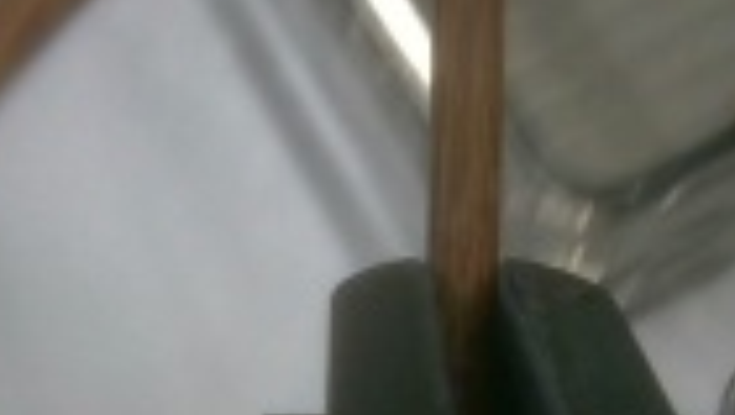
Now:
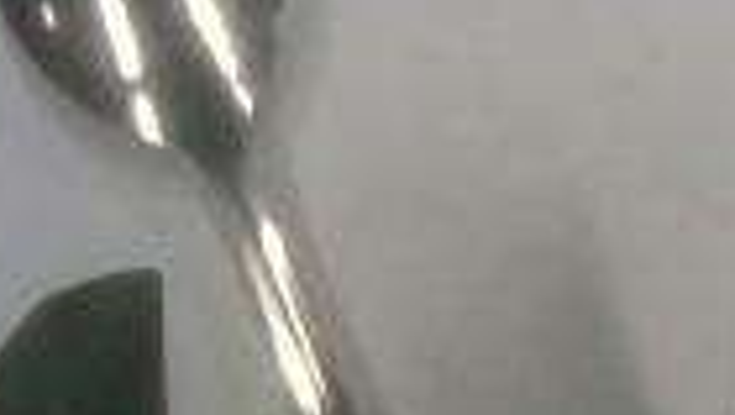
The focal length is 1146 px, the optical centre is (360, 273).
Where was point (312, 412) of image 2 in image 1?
out of view
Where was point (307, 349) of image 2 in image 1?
out of view
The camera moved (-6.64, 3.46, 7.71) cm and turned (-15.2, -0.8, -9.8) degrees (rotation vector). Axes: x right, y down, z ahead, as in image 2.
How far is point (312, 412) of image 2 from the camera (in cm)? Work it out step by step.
Match in image 1: out of view, so can't triangulate
Depth by eye: about 13.9 cm
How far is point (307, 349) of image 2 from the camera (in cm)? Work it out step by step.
Match in image 1: out of view, so can't triangulate
Depth by eye: about 14.0 cm
